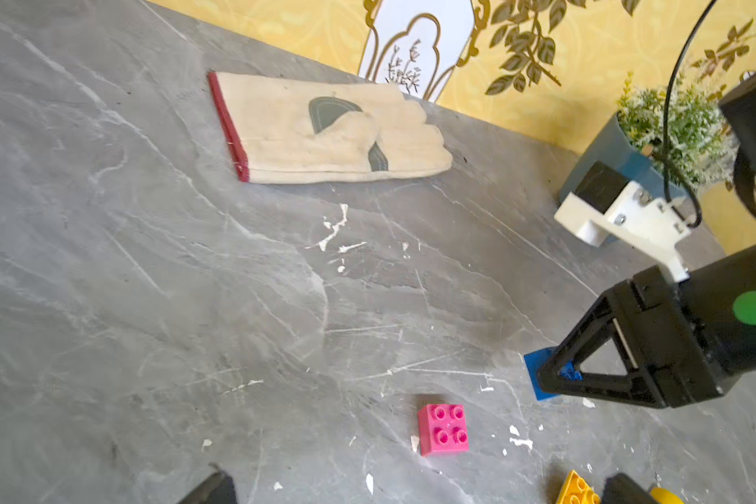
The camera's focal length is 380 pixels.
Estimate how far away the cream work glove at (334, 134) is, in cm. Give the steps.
True size ≈ 24.0 cm
Edges: (222, 126), (443, 143)
Size in pixels = sqrt((443 - 222)^2 + (143 - 126)^2) = 222 px
Distance from the camera = focal length * true size / size in pixels = 380 * 24.0 / 222 = 41.1 cm
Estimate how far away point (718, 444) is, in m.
0.42
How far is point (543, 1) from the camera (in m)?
0.48
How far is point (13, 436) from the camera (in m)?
0.19
